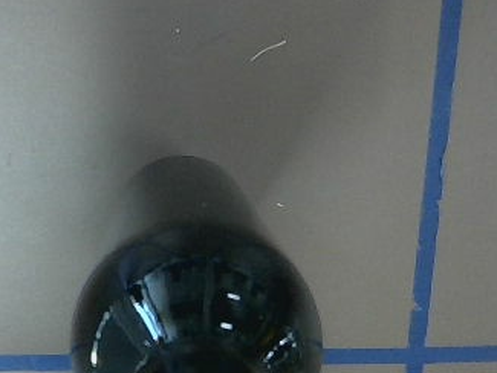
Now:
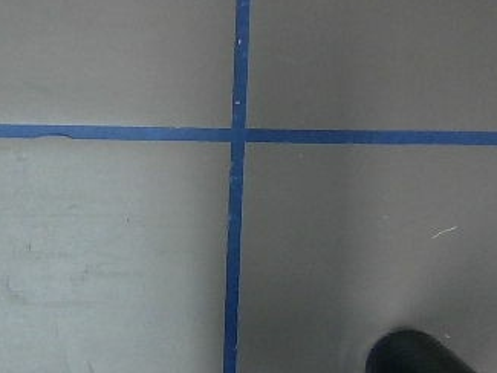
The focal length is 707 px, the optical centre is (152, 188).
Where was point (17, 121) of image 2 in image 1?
out of view
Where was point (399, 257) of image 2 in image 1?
[204, 91]
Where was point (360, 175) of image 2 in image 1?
out of view
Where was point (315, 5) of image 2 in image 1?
out of view
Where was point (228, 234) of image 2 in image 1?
out of view
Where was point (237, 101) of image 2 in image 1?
out of view
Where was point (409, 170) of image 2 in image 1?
out of view
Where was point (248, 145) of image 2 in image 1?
out of view
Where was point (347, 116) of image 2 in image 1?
out of view
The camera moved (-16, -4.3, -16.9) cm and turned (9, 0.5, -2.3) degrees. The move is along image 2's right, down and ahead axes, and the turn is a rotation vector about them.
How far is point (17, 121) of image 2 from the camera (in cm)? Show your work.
Same point in image 1: out of view, so can't triangulate
Depth by eye ≈ 51.3 cm
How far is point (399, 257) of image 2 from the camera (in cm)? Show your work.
Same point in image 1: (204, 91)
Lens distortion: small
Corrected for the turn = (204, 91) rotated by (-9, -0.5, 2.3) degrees = (199, 205)
Shift in x = 199 - 399 = -200 px
Pixels from centre = 199 - 152 = 47 px
Depth = (focal length * move right - pixels from centre * move ahead) / shift = (707 * (-16) - 47 * (-16.9)) / (-200) = (-11312 - (-794.3)) / (-200) = -10517.7 / (-200) = 52.6 cm
